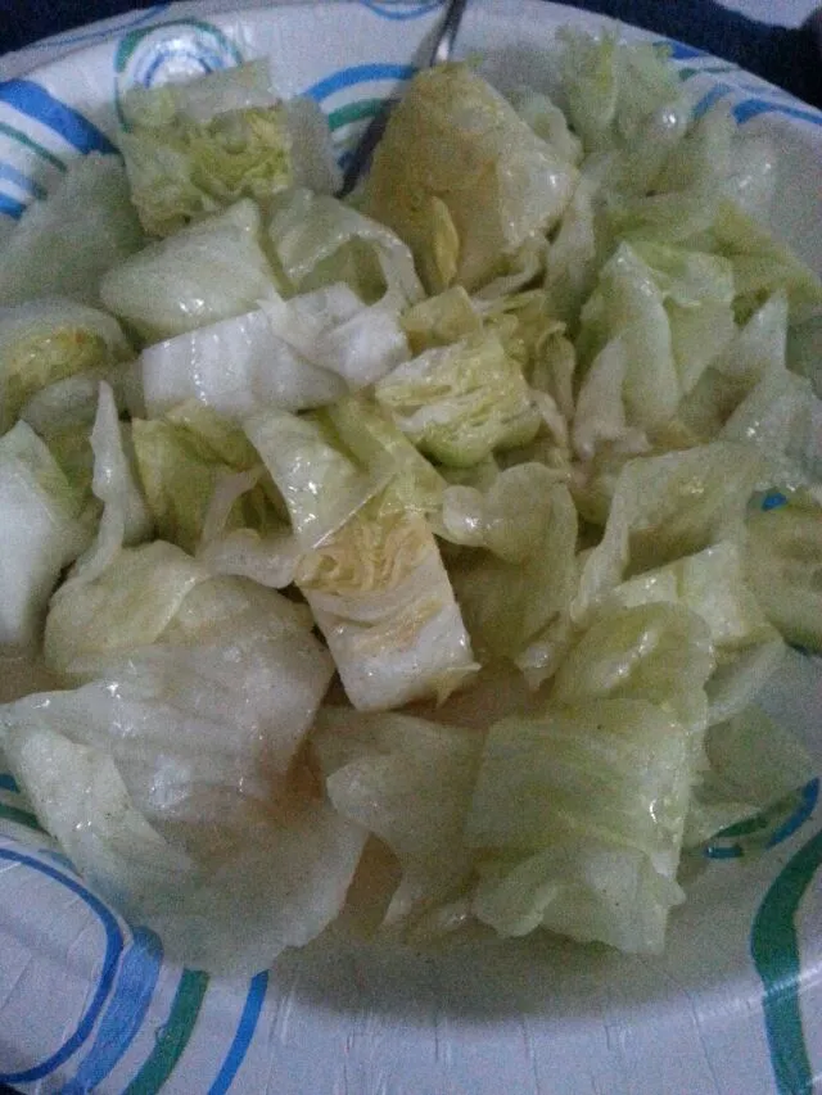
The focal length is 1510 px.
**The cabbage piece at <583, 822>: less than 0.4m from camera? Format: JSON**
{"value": true}

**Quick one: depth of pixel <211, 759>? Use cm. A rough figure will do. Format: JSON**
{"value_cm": 31}

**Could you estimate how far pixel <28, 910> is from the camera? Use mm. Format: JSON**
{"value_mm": 264}

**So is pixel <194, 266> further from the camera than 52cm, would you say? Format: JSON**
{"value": false}

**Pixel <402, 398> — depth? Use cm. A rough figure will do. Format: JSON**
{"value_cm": 34}

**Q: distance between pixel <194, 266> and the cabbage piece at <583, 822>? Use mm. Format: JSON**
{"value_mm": 158}

